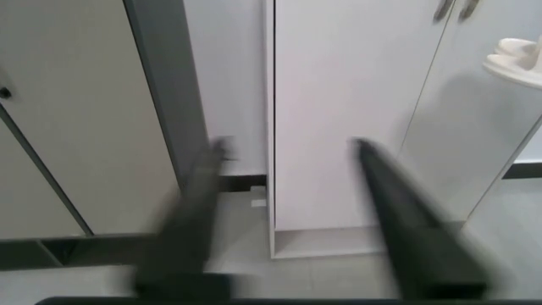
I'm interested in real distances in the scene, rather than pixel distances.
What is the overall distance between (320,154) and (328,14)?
0.252 m

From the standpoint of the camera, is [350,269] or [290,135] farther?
[350,269]

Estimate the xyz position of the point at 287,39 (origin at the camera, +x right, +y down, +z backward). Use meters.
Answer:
(0.023, -0.162, -0.379)

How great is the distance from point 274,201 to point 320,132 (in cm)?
20.3

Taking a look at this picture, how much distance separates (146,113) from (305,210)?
39.4cm

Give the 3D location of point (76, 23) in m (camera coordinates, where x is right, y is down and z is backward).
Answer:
(-0.237, -0.163, -0.332)

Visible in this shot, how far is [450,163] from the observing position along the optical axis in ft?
1.816

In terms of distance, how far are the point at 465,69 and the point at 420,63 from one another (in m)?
0.074

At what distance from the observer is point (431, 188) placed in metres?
0.606

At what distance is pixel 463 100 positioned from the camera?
1.482 feet

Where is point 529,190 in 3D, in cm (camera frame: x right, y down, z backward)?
(88.7, 11.3, -93.8)

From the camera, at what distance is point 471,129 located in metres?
0.495

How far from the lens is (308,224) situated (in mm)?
677

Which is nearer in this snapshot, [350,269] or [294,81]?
[294,81]

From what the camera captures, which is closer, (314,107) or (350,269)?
(314,107)

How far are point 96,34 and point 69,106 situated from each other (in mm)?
142

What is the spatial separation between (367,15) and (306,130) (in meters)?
0.204

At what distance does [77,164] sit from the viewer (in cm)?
51.1

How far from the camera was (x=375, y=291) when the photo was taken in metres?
0.739

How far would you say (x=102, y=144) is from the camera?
48.2 centimetres

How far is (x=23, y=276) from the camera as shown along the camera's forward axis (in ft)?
2.511
